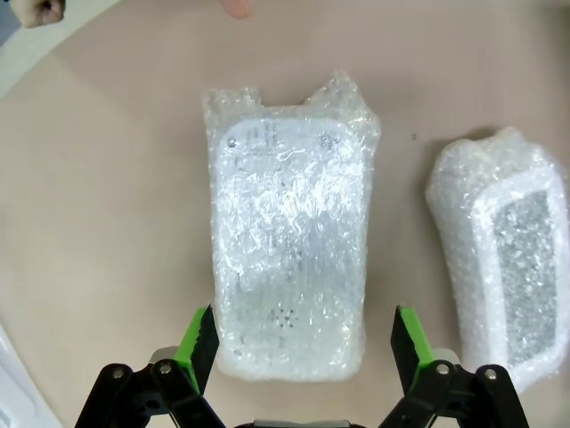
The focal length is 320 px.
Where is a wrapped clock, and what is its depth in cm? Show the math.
Pixel: (289, 242)
Opposite edges: (211, 234), (367, 225)
Size in the image = sqrt((367 - 211)^2 + (234 - 225)^2) = 156 px
Real size: about 7.6 cm
Distance from the camera = focal length * real size / size in the image = 320 * 7.6 / 156 = 15.6 cm
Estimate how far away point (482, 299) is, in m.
0.15
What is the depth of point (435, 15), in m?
0.17
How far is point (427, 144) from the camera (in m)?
0.19
